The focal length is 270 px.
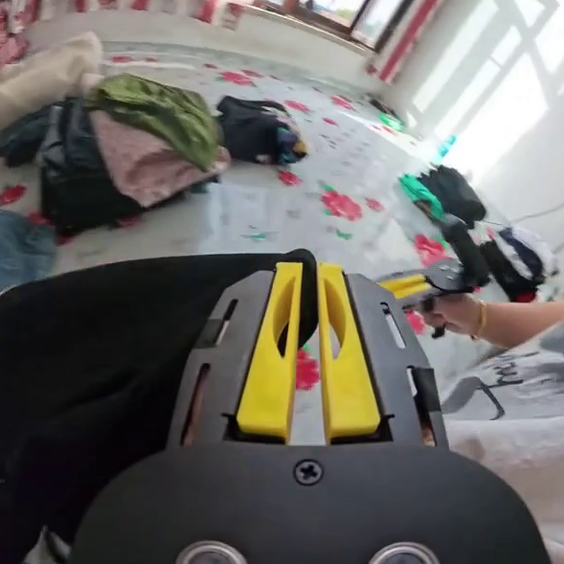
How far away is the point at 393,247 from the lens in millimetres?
757

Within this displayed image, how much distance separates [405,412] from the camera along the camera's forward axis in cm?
6.2

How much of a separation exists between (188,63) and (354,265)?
55.54 inches

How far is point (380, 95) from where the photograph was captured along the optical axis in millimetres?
1886

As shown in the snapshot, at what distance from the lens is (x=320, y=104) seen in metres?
1.32

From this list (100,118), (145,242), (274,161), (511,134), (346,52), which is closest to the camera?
(100,118)

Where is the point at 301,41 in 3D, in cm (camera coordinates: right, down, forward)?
(7.7, -158.6, 134.2)

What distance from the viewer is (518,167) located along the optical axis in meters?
1.10

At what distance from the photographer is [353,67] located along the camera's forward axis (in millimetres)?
1604

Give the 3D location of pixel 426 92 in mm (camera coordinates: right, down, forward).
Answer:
(1070, -1445, 1530)

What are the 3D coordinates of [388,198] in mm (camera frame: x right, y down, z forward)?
(401, -317, 938)

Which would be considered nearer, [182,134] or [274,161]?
[182,134]

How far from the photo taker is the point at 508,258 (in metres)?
0.80

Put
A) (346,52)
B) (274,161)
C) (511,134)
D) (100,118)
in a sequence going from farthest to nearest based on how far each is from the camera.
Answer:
(346,52) → (511,134) → (274,161) → (100,118)

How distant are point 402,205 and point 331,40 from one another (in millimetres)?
1430

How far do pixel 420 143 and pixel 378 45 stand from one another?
2.575ft

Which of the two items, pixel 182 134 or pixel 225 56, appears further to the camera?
pixel 225 56

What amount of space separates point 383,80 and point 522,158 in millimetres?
1265

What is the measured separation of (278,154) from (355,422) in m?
0.81

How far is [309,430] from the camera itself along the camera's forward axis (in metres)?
0.40

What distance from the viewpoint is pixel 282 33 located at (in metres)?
1.26

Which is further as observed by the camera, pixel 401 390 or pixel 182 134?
pixel 182 134

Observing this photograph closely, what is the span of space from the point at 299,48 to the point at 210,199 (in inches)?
62.61
